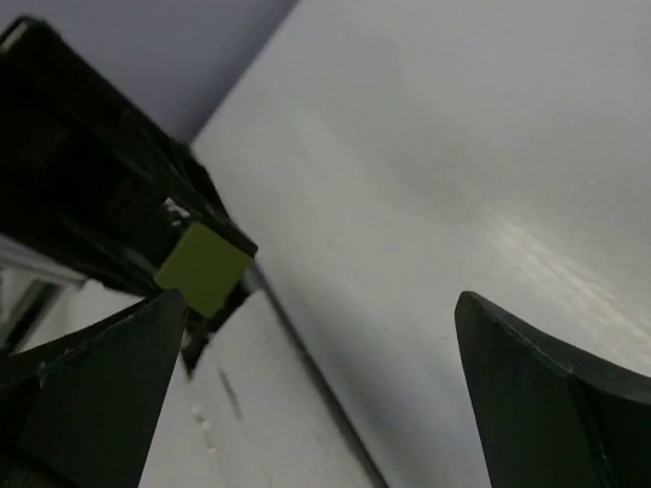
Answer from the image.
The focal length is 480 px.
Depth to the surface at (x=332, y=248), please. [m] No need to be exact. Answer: 0.49 metres.
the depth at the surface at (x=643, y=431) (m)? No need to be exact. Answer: 0.06 metres.
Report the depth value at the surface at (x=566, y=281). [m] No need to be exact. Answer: 0.33 metres.
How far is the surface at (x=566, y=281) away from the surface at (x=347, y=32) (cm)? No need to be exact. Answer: 44 centimetres.
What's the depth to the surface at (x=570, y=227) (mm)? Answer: 345 millimetres.
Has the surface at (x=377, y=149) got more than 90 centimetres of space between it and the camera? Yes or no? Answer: No.
